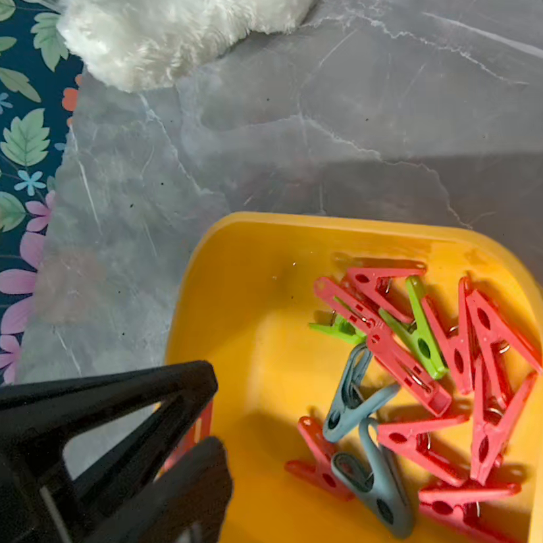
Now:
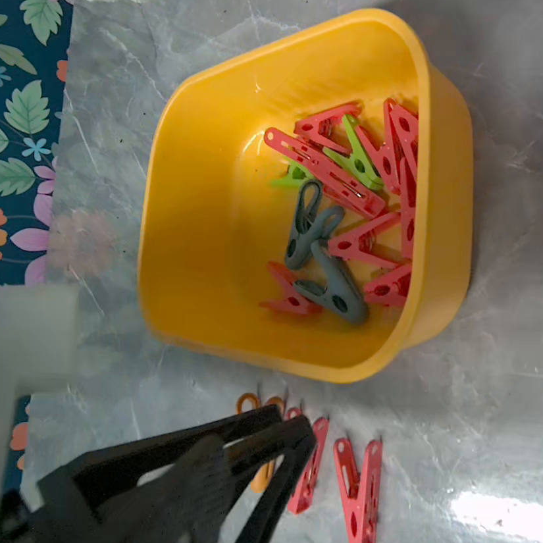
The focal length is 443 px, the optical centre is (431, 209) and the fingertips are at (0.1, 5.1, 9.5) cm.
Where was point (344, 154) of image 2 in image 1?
[405, 326]
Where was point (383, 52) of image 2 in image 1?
[474, 247]
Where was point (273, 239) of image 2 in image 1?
[306, 388]
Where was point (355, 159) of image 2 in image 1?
[418, 337]
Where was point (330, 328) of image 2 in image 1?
[368, 528]
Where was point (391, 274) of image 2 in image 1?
[456, 493]
